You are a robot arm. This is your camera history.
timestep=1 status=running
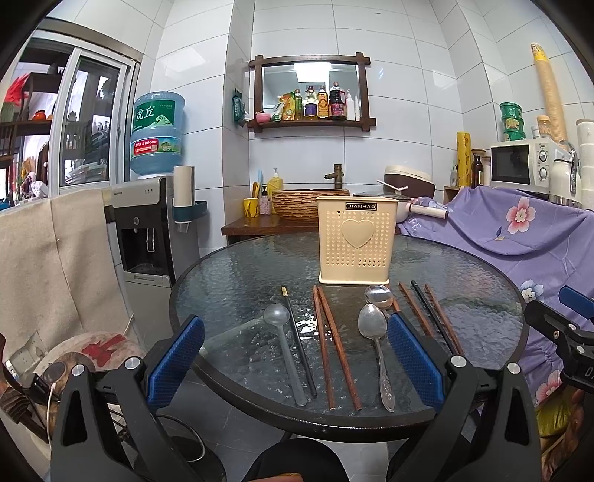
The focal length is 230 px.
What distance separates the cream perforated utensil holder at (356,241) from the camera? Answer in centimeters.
38.3 cm.
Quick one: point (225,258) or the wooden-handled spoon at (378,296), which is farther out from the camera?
Point (225,258) is farther.
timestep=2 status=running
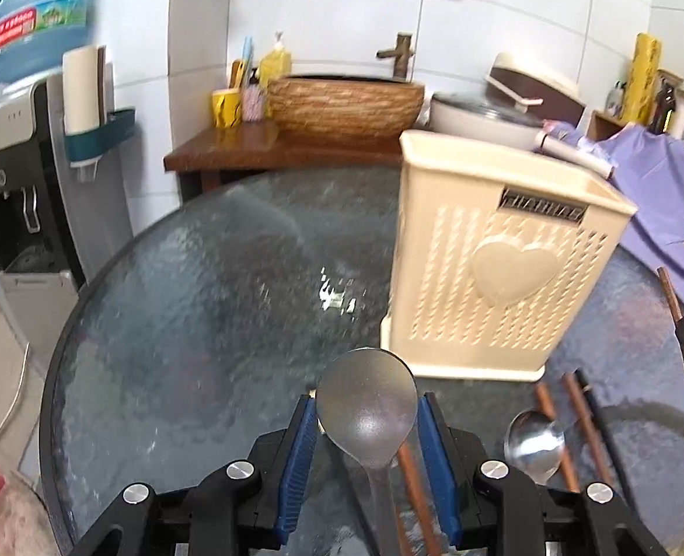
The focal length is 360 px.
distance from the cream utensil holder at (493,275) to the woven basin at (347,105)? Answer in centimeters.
60.4 cm
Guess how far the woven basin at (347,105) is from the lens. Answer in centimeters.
Estimated at 67.8 cm.
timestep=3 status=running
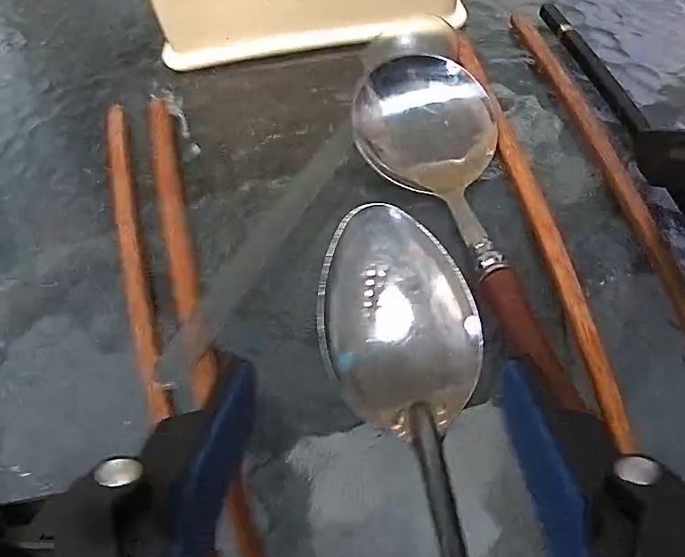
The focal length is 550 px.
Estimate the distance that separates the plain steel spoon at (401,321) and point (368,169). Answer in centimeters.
I'd say 7.3 cm.
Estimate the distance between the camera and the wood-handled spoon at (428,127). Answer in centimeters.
About 15.5 cm.
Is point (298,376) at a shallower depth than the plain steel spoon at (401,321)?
nope
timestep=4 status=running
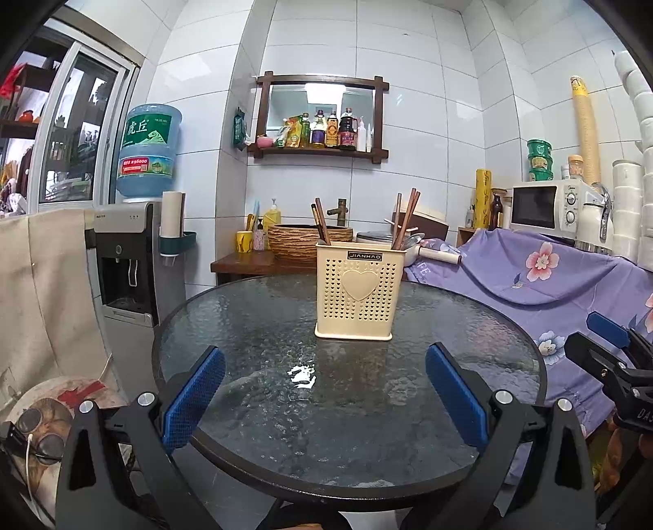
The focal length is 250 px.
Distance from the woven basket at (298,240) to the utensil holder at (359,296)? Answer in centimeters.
Roughly 62.2 cm in a straight line.
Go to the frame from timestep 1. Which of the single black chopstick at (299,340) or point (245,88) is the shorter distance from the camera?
The single black chopstick at (299,340) is closer to the camera.
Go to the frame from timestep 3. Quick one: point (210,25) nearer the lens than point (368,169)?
nope
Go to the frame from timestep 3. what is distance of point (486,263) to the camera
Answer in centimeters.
The depth is 14.4 cm.
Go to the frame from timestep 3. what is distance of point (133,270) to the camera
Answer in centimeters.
Maybe 15.5 cm.
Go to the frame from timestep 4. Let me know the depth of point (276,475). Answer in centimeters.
That's 14.7 cm.
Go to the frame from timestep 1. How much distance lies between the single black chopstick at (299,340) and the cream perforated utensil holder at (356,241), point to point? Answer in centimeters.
20.1 cm
